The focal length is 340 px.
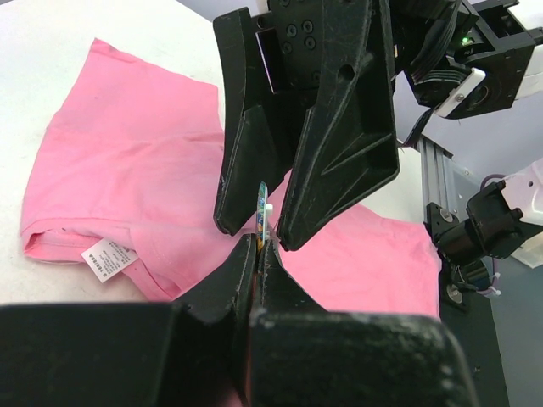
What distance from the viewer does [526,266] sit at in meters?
0.65

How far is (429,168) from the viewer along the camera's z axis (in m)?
0.69

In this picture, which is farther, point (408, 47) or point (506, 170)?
point (506, 170)

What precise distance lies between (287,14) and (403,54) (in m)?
0.09

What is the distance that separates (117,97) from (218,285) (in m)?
0.41

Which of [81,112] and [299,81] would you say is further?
[81,112]

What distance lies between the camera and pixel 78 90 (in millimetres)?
406

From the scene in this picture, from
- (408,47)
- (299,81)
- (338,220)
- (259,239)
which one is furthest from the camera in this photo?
(338,220)

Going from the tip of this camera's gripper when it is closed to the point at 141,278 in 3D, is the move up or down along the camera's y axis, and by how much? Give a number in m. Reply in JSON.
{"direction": "down", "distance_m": 0.052}

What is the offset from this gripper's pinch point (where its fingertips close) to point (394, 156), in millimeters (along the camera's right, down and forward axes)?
(71, -44, 26)

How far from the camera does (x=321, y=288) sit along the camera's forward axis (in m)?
0.41

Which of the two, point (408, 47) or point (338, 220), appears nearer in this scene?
point (408, 47)

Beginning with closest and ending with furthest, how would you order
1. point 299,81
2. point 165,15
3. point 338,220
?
point 299,81, point 338,220, point 165,15

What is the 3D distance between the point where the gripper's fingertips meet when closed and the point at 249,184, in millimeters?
48

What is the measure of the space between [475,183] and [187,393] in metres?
0.85

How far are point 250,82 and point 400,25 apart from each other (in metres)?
0.10

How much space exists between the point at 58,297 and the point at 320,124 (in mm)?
268

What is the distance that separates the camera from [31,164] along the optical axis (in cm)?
33.4

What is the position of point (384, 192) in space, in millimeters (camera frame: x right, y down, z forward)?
(198, -26, 575)

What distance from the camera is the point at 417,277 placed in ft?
1.57

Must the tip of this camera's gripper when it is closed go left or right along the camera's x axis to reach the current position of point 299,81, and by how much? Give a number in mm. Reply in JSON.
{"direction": "right", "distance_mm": 22}

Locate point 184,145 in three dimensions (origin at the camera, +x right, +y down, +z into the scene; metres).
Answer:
(-0.111, -0.081, 0.434)

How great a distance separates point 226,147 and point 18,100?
1.069 feet

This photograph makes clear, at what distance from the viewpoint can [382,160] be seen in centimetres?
17.9

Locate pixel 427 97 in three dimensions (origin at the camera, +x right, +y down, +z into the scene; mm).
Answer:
(115, -80, 241)

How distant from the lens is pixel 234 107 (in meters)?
0.18

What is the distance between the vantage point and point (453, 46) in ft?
0.72
